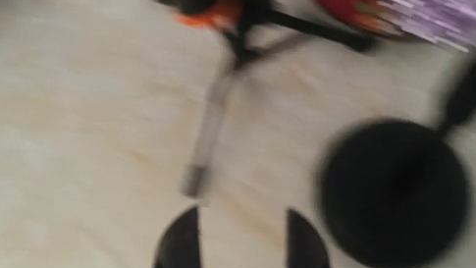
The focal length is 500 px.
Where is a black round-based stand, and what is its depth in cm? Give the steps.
Pixel: (395, 198)
Edge pixels: (354, 132), (434, 258)
Span in pixels = √((434 - 354)² + (258 - 132)²) = 149 px
Real span ≈ 10.0 cm
Depth = focal length × real span / span in pixels = 500 × 10.0 / 149 = 33.6 cm
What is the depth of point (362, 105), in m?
0.371
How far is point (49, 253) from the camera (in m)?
0.297
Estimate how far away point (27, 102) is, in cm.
36.2
